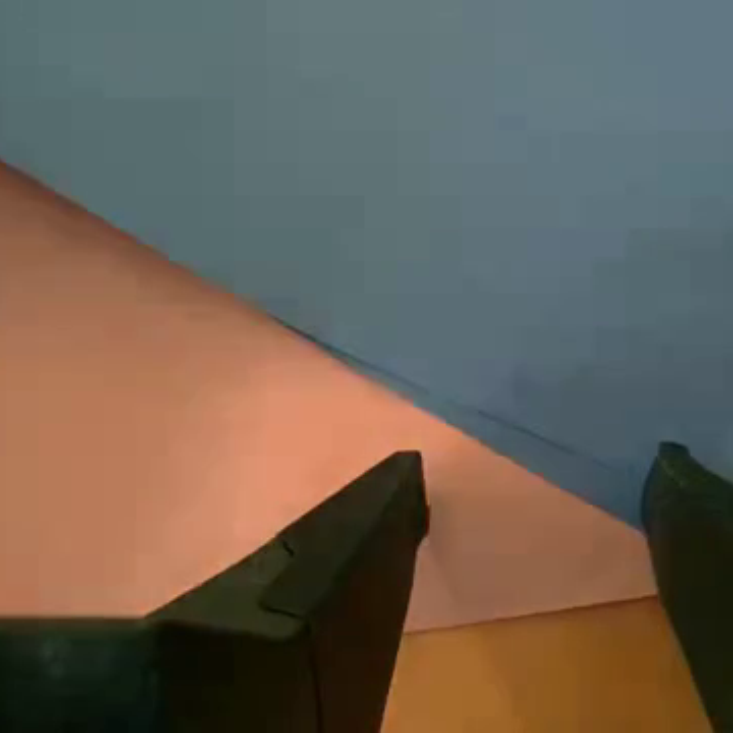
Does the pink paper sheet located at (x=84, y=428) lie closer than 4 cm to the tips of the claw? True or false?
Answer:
false
